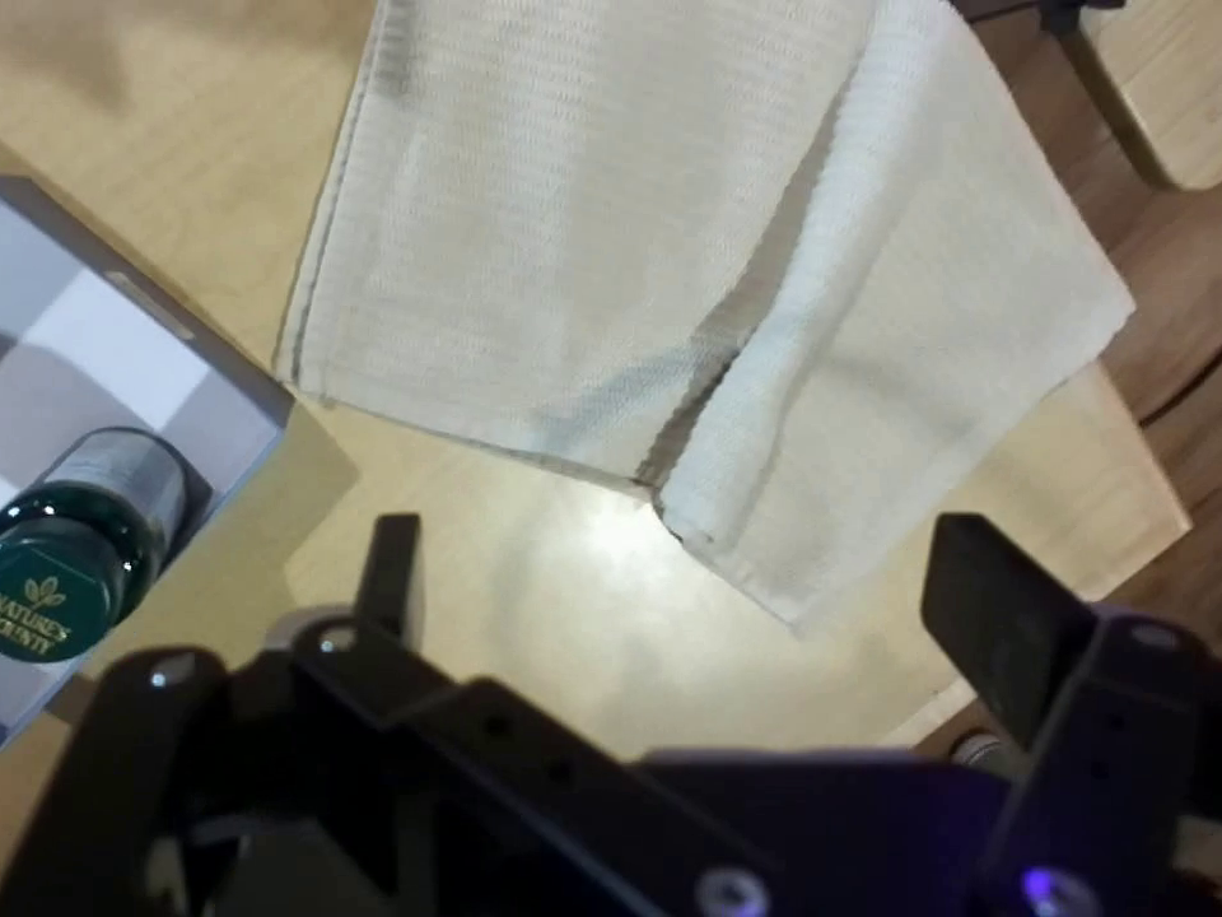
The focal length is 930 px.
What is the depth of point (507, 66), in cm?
33.8
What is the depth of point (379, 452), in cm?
37.7
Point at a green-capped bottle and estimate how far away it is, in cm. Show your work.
Pixel: (84, 533)
Edges: (25, 490), (137, 603)
Size in pixels = sqrt((137 - 25)**2 + (603 - 490)**2) = 159 px
Actual size ~ 4.6 cm
Depth = focal length * actual size / size in pixels = 930 * 4.6 / 159 = 26.9 cm
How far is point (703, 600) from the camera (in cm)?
41.5
